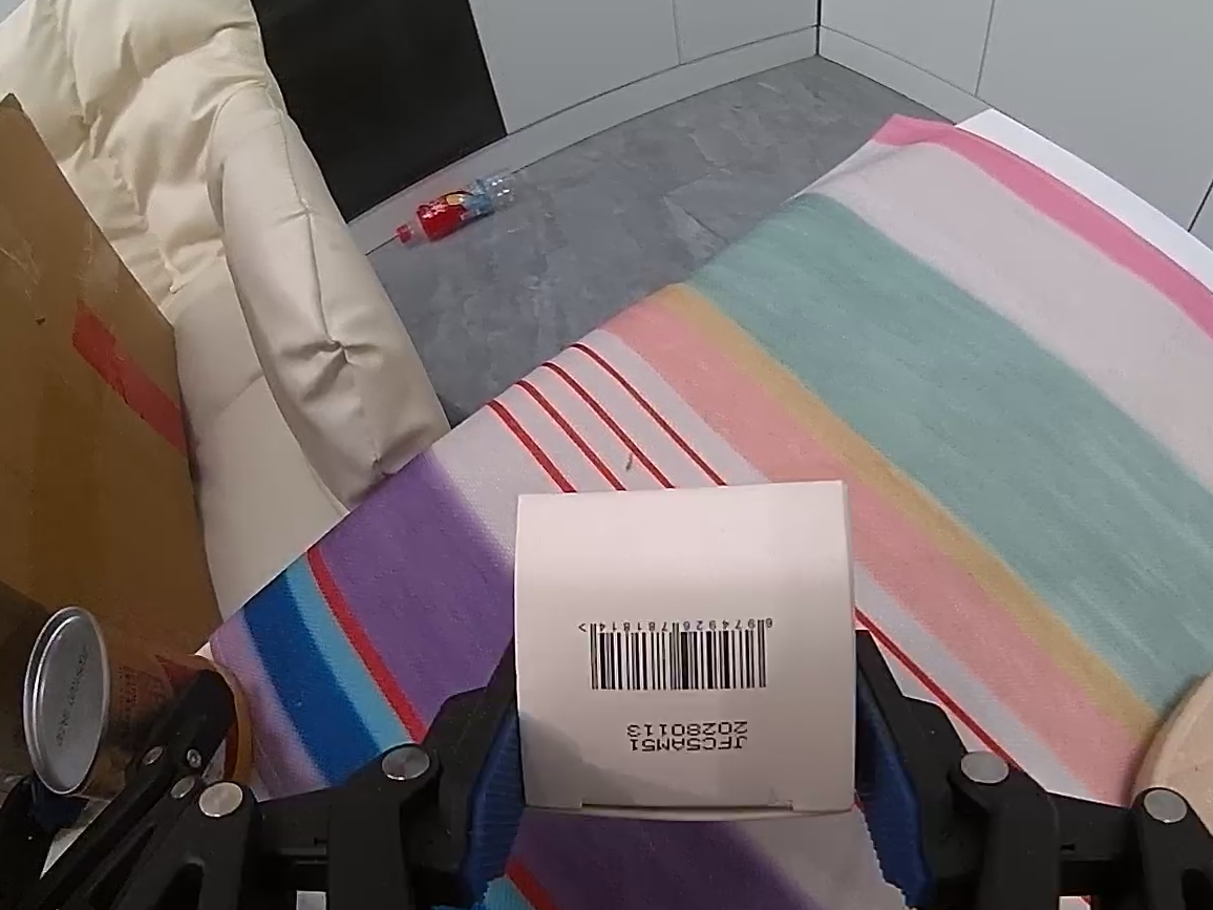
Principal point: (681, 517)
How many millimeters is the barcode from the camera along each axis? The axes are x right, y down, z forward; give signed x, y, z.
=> (5, 25, 88)
